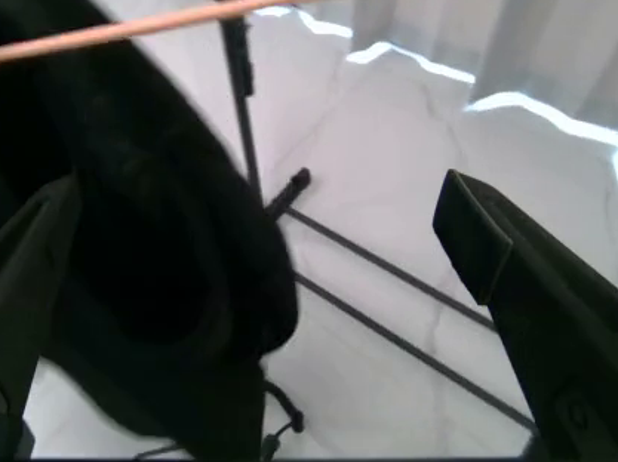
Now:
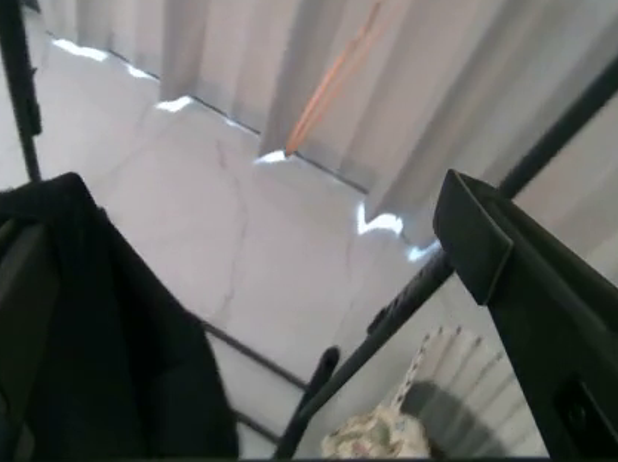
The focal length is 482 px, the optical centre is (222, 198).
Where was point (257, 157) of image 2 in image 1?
[471, 101]
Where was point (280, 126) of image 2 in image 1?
[500, 66]
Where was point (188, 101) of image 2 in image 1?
[385, 48]
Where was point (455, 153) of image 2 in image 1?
out of view
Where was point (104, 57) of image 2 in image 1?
[285, 11]
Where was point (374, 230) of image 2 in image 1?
out of view
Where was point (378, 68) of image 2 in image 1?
out of view
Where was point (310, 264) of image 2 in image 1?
[554, 222]
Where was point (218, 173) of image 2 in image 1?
[427, 124]
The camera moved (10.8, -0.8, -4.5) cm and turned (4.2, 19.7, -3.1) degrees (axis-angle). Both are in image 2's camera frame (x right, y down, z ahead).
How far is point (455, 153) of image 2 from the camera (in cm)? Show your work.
In image 1: out of view, so can't triangulate
Depth ≈ 123.6 cm
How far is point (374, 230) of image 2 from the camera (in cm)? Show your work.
In image 1: out of view, so can't triangulate
Depth ≈ 146.8 cm
